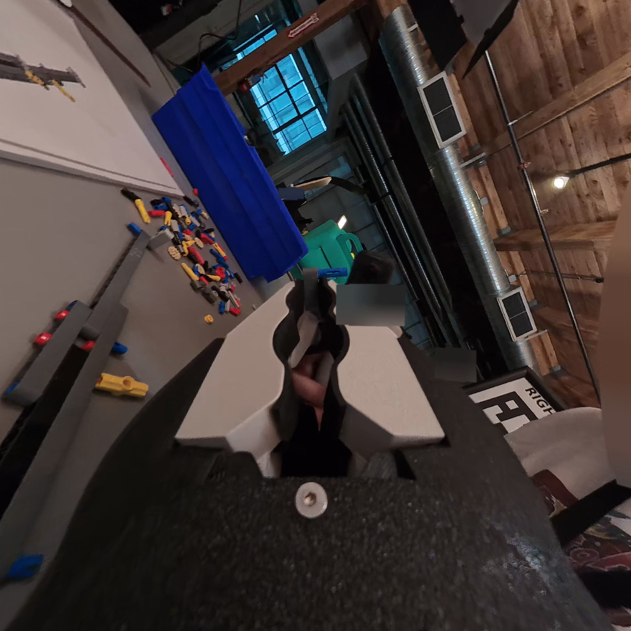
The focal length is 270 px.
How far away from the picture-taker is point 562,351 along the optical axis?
4.11 meters

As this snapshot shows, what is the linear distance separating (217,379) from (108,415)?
88 millimetres

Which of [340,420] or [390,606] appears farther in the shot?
[340,420]

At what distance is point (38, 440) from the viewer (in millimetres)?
93

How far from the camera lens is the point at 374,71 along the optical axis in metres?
4.41

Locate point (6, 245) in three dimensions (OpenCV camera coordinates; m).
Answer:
(-0.140, -0.032, 0.121)

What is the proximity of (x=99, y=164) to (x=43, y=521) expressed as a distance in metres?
0.23

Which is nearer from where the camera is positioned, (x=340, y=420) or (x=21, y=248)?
(x=340, y=420)

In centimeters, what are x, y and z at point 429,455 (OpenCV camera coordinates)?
(2.6, 3.2, 6.1)

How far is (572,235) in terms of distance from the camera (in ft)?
9.10

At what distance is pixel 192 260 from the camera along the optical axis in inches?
11.09

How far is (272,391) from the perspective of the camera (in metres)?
0.08

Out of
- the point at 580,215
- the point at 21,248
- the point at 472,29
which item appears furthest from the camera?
the point at 580,215

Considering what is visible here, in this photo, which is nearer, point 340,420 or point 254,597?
point 254,597

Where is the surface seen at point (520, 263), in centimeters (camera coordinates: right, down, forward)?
(312.8, -79.5, 409.1)

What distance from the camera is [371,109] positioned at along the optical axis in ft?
15.87

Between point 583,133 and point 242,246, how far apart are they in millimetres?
3669

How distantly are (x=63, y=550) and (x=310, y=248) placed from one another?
134.4 centimetres

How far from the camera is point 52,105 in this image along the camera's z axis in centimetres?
19.0

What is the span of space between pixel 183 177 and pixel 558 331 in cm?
490.0

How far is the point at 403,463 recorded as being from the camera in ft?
0.20

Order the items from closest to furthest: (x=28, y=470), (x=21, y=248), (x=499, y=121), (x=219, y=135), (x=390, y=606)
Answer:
(x=390, y=606) → (x=28, y=470) → (x=21, y=248) → (x=219, y=135) → (x=499, y=121)

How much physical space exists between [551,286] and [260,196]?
4.78m
